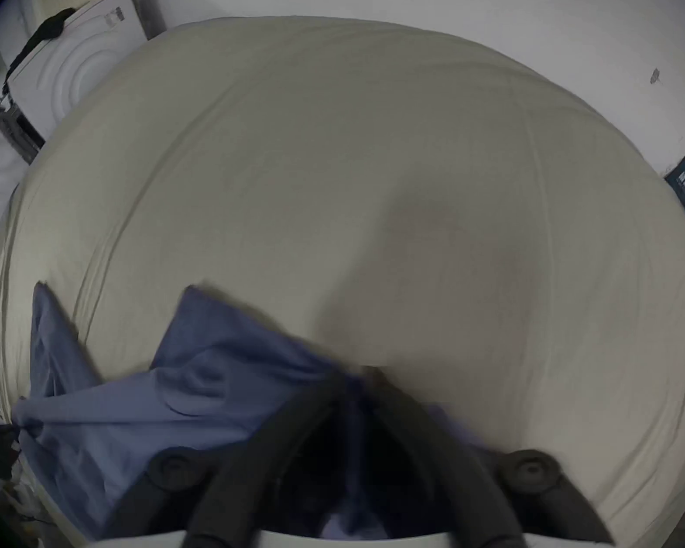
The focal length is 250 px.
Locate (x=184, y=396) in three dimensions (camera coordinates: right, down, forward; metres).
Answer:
(-0.090, 0.070, 0.113)

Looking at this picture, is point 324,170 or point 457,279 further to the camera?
point 324,170

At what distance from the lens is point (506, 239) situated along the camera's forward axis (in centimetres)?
14.7

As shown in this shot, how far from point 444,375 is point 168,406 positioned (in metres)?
0.164

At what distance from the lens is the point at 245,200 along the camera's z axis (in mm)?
163

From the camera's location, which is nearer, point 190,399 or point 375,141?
point 190,399

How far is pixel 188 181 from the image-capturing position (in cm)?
17.3

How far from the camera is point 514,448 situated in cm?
10.3

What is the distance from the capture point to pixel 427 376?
0.403 ft

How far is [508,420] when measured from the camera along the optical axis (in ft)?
0.360

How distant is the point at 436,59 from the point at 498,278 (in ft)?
1.060

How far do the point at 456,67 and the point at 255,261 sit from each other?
0.355 metres

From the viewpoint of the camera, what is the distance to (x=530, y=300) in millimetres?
132

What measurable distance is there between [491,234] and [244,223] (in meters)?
0.169

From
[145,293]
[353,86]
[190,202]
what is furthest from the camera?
[353,86]

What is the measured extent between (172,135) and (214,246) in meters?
0.169

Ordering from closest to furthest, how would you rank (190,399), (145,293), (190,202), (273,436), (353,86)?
(273,436) < (190,399) < (145,293) < (190,202) < (353,86)

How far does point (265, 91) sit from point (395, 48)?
0.210 meters

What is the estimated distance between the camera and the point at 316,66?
0.760 feet

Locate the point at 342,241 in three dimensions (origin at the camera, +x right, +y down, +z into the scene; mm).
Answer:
(0, -20, 150)

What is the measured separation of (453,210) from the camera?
0.508ft

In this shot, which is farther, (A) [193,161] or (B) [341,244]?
(A) [193,161]

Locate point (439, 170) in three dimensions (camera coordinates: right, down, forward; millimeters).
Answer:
(73, -78, 167)
